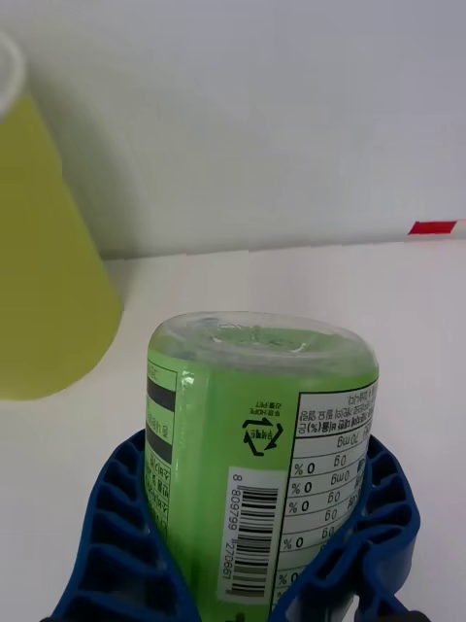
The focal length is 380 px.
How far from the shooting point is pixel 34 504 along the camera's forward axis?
11.61 inches

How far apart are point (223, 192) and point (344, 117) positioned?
12.2 centimetres

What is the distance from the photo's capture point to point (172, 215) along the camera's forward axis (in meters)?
0.387

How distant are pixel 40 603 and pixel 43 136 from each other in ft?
1.022

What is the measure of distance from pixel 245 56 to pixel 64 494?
0.349m

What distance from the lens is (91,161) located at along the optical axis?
0.333 m

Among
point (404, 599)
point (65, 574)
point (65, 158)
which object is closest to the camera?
point (404, 599)

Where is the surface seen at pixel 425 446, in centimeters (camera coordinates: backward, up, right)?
(-28.6, -10.0, 14.9)

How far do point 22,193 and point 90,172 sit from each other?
0.138 meters

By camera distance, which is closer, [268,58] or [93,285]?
[268,58]

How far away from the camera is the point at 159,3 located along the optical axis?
0.233m

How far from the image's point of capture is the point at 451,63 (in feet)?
0.856

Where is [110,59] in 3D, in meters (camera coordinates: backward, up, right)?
(-0.261, 0.176, -0.082)

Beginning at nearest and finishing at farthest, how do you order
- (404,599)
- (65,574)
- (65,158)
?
(404,599)
(65,574)
(65,158)

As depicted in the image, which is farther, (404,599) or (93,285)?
(93,285)

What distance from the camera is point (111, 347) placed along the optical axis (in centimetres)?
36.5

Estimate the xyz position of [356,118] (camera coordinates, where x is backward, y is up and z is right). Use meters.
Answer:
(-0.295, 0.153, 0.100)

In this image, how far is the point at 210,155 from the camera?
0.326 metres

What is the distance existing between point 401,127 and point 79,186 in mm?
285

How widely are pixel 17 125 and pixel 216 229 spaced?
0.733 ft

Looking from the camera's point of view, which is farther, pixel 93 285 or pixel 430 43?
pixel 93 285

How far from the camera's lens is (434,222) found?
15.16 inches

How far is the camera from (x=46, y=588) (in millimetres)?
264
